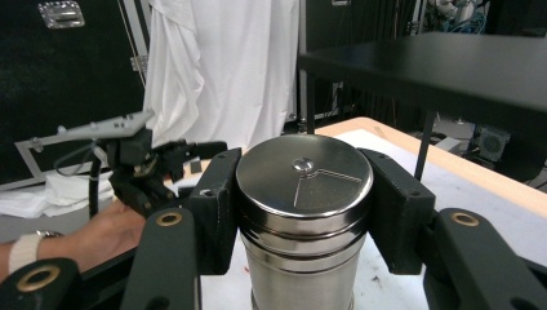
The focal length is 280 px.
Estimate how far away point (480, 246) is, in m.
0.057
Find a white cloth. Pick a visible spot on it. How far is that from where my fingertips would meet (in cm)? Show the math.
Where the fingertips would meet: at (295, 170), depth ≈ 11.2 cm
White cloth: at (213, 63), depth ≈ 164.5 cm
Forward = object depth - fingertip depth = 164.5 - 11.2 = 153.3 cm
Right of the fingertips ≈ -36.0 cm
Down from the fingertips ≈ -53.6 cm
Distance = √(forward² + right² + down²) = √(153.3² + (-36.0)² + (-53.6)²) = 166.3 cm
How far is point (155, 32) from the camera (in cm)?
145.2
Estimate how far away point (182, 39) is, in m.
1.511
